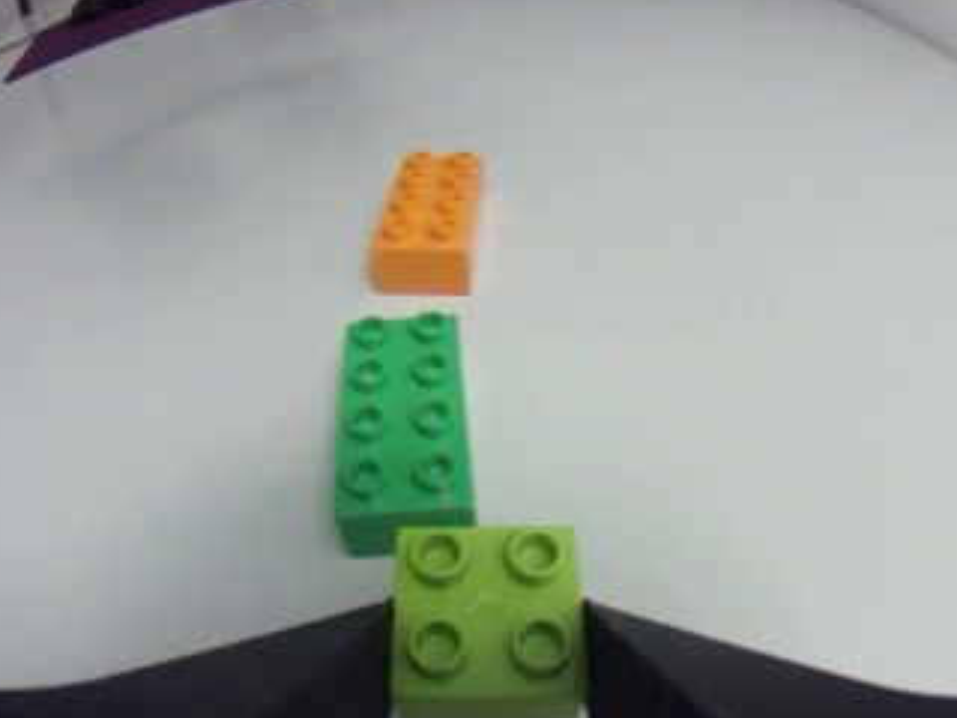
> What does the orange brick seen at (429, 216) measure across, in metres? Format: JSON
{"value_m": 0.030}
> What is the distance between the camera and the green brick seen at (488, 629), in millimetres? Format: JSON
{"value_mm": 114}
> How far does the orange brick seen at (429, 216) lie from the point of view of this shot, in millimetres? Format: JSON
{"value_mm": 219}
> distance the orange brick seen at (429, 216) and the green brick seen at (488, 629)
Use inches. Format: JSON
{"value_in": 6.0}
